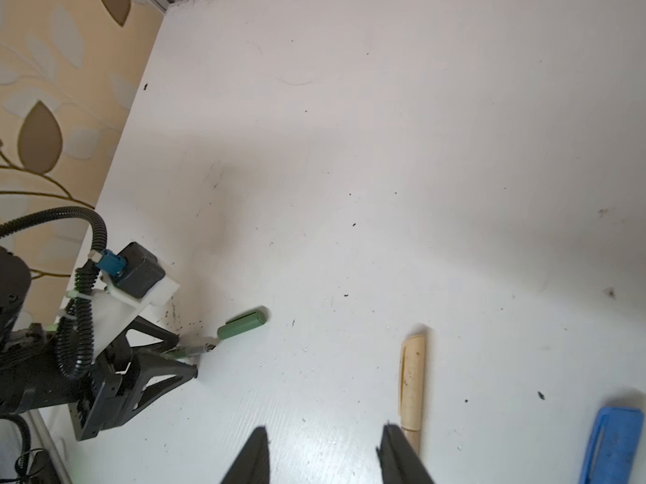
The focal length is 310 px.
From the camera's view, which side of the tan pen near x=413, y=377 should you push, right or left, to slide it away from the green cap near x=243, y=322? left
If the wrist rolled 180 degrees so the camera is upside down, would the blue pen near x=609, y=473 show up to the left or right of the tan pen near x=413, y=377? left
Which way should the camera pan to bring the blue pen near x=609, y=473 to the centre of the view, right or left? right
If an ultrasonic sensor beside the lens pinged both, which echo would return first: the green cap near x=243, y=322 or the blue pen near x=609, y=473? the blue pen
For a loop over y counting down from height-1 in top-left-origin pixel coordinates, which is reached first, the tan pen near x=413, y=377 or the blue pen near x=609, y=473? the blue pen
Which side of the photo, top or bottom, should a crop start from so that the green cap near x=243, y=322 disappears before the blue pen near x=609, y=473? top
